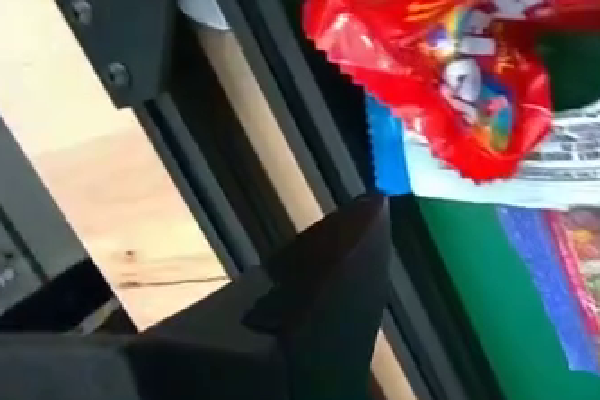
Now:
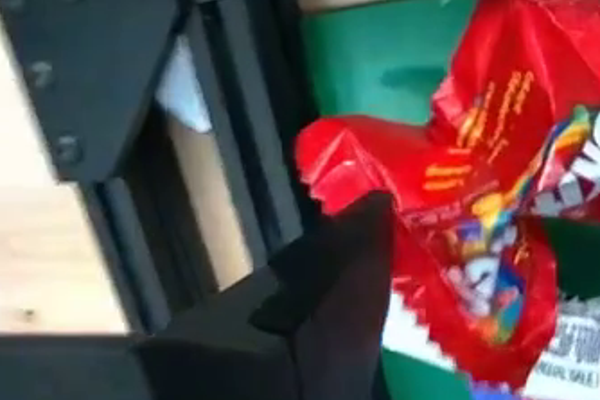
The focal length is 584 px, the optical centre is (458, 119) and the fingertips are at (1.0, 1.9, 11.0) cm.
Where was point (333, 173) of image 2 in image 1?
[331, 27]
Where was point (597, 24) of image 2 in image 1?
out of view
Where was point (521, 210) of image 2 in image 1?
[489, 19]
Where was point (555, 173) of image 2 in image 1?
out of view
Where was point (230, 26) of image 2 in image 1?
out of view
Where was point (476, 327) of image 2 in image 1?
[473, 136]
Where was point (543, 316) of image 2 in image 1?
[537, 121]
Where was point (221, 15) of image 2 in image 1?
out of view
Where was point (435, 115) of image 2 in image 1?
out of view
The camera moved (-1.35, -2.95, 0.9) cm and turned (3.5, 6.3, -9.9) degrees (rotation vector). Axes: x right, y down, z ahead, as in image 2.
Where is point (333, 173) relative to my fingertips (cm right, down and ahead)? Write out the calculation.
Match in image 1: (331, 27)
Lens distortion: small
Without the rotation = (331, 27) rotated by (-3.5, -6.3, 9.9) degrees = (279, 35)
Shift in y = 35 − 173 = -138 px
Pixels from centre = 35 − 119 = -84 px
Depth = (focal length × move down − pixels from centre × move ahead) ÷ shift = (584 × (-2.95) − (-84) × 0.9) ÷ (-138) = (-1722.8 − (-75.6)) ÷ (-138) = -1647.2 ÷ (-138) = 11.9 cm
Right of the camera = (x − centre x) × depth ÷ focal length = (333 − 458) × 11.9 ÷ 584 = -2.5 cm
Down from the camera = (y − centre y) × depth ÷ focal length = (173 − 119) × 11.9 ÷ 584 = 1.1 cm
Offset = (right, down, depth) − fingertips = (-2.5, 1.1, 11.9) − (1.0, 1.9, 11.0) = (-3.5, -0.8, 0.9) cm
Would closing now pinch that exact spot? maybe
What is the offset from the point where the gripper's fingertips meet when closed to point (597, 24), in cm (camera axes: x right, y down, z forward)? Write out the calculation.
Match in image 1: out of view, so can't triangulate
Depth by eye ≈ 11.1 cm
Right of the camera = (x − centre x) × depth ÷ focal length = (597 − 458) × 11.1 ÷ 584 = 2.6 cm
Down from the camera = (y − centre y) × depth ÷ focal length = (24 − 119) × 11.1 ÷ 584 = -1.8 cm
Offset = (right, down, depth) − fingertips = (2.6, -1.8, 11.1) − (1.0, 1.9, 11.0) = (1.6, -3.7, 0.1) cm
Would closing now pinch that exact spot? no
